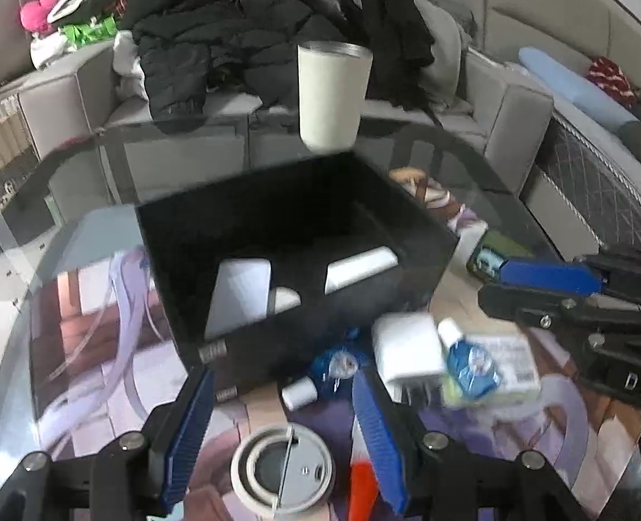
(1) Depth estimate for the red-capped tube seen at 362,493, please. (Unit: cm) Use a full sentence.
Solution: The range from the camera to the red-capped tube seen at 362,493 is 14.7 centimetres.
(2) Estimate the distance from the camera to pixel 173,488. (Unit: cm) Use a full sentence.
Solution: The z-distance from the camera to pixel 173,488 is 6.1 centimetres.
(3) Camera-to-round lid seen at 284,470 range? (Unit: cm) Use a full sentence.
Solution: By my estimate, the round lid seen at 284,470 is 15.0 centimetres from the camera.
(4) How much distance separates the camera from the cream tumbler seen at 331,95? (Unit: cm) Use a full sentence.
Solution: The distance between the lens and the cream tumbler seen at 331,95 is 35.0 centimetres.
(5) How far is the black box seen at 286,271 from me, looking through this camera? (Unit: cm) Use a full sentence.
Solution: Relative to the camera, the black box seen at 286,271 sits at a depth of 26.3 centimetres.
(6) Between the white phone seen at 239,297 and the blue eye-drop bottle seen at 468,361, what's closest to the camera? Use a full sentence.
Solution: Between the blue eye-drop bottle seen at 468,361 and the white phone seen at 239,297, the nearer to the camera turns out to be the blue eye-drop bottle.
(7) Has the white charger seen at 410,350 got more than 10 centimetres of space between it and the camera?
Solution: Yep
